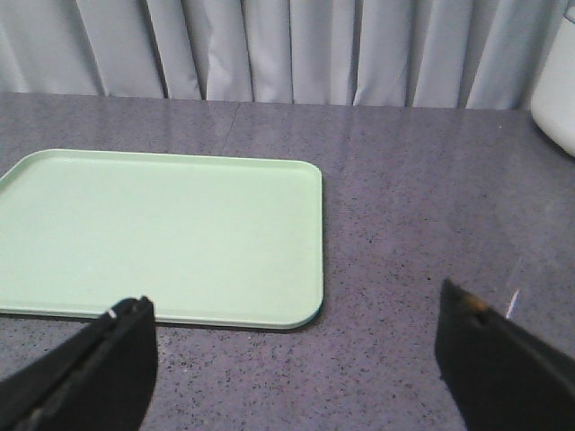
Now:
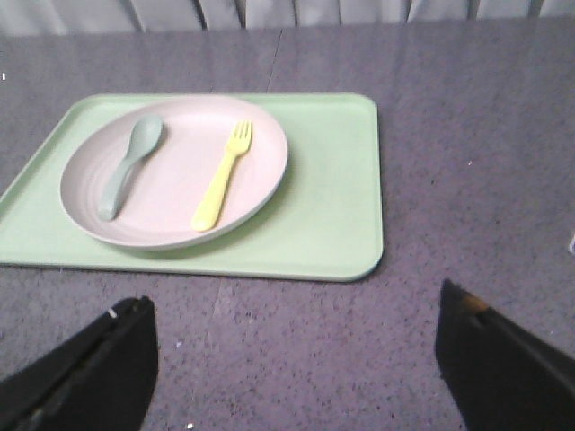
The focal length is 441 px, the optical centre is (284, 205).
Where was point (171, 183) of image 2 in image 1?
[116, 233]
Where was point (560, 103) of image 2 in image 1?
[483, 179]
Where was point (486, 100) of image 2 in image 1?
[419, 173]
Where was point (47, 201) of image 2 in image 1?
out of view
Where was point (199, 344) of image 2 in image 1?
hidden
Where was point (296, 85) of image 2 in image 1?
[249, 151]
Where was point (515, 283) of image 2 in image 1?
hidden
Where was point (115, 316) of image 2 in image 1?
on the gripper
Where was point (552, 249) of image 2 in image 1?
hidden
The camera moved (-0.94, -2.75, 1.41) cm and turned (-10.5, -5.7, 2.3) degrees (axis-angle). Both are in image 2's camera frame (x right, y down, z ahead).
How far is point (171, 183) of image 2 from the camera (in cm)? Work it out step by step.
In image 1: (116, 233)
Lens distortion: small
Without the rotation = (116, 233) rotated by (10.5, 5.7, -2.3) degrees = (164, 158)
Shift in y = 158 − 183 = -25 px
Pixels from centre = 158 − 205 = -47 px
Depth = (focal length × move down − pixels from centre × move ahead) ÷ shift = (441 × (-2.75) − (-47) × 1.41) ÷ (-25) = (-1212.75 − (-66.27)) ÷ (-25) = -1146.48 ÷ (-25) = 45.9 cm
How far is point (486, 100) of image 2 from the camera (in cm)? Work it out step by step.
In image 1: (419, 173)
Lens distortion: small
Without the rotation = (419, 173) rotated by (10.5, 5.7, -2.3) degrees = (471, 80)
Shift in y = 80 − 100 = -20 px
Pixels from centre = 80 − 205 = -125 px
Depth = (focal length × move down − pixels from centre × move ahead) ÷ shift = (441 × (-2.75) − (-125) × 1.41) ÷ (-20) = (-1212.75 − (-176.25)) ÷ (-20) = -1036.5 ÷ (-20) = 51.8 cm
